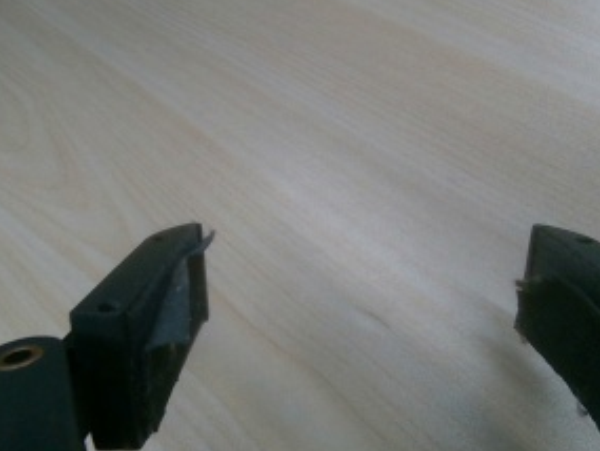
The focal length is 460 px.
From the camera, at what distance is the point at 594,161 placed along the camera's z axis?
0.131 metres

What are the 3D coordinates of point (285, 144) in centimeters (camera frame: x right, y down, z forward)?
(-0.5, -2.8, 15.8)

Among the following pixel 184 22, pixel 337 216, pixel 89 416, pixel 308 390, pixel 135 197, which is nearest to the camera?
pixel 89 416

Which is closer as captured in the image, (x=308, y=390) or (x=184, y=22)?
(x=308, y=390)

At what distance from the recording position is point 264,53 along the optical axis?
7.13 inches

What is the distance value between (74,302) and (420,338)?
107mm

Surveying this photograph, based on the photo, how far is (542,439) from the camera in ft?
0.341

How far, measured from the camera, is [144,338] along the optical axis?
70 millimetres

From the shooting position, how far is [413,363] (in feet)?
0.385

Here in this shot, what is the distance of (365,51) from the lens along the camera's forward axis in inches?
6.70

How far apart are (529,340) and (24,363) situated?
0.106m

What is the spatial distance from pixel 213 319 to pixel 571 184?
0.112m

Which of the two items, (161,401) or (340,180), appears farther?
(340,180)

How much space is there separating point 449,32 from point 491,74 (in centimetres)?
2.5

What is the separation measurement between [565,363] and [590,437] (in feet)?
0.128

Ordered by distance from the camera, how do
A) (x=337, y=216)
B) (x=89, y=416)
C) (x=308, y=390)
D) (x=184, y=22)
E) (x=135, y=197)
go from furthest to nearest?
(x=184, y=22) > (x=135, y=197) > (x=337, y=216) > (x=308, y=390) > (x=89, y=416)

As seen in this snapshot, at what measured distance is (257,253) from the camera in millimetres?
142

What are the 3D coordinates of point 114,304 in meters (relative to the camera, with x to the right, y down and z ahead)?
(-0.027, 0.012, 0.068)

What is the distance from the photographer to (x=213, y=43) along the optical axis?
0.190m

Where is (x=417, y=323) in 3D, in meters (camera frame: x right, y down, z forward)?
(0.032, 0.026, 0.122)

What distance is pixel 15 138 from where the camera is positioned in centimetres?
18.9

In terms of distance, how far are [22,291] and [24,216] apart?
0.030 metres

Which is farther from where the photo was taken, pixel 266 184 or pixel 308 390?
pixel 266 184
